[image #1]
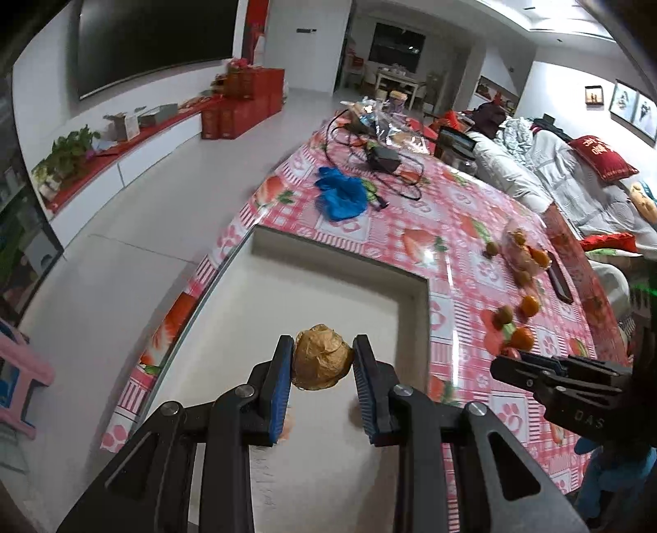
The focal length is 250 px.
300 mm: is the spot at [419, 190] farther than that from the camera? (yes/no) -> yes
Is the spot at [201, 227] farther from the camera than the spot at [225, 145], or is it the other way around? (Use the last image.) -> the spot at [225, 145]
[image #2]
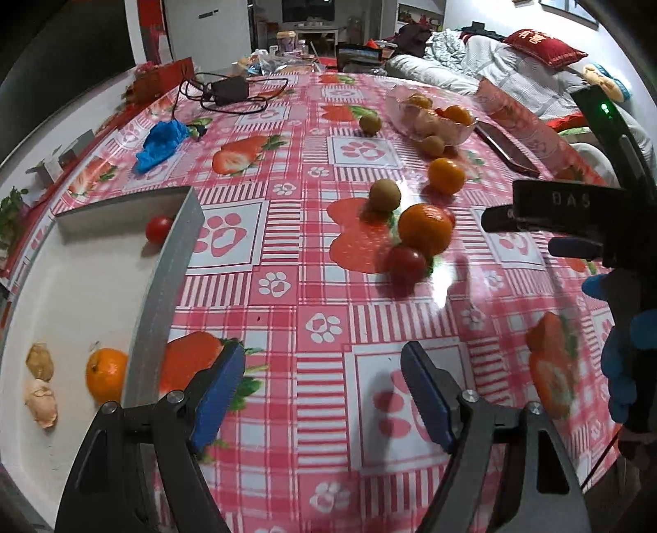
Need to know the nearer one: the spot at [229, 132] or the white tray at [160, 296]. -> the white tray at [160, 296]
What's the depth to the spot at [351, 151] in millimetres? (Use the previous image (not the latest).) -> approx. 555 mm
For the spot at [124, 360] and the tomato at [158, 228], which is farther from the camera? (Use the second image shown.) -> the tomato at [158, 228]
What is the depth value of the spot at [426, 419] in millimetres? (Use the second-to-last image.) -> approx. 60 mm
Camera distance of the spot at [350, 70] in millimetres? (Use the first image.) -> approx. 4189 mm
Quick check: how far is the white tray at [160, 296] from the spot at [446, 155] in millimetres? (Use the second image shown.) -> approx. 317 mm
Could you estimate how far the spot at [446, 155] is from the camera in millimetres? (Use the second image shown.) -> approx. 251 mm
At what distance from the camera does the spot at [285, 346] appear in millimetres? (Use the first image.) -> approx. 107 mm
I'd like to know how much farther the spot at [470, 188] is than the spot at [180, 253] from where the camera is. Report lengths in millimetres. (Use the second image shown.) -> approx. 70 mm
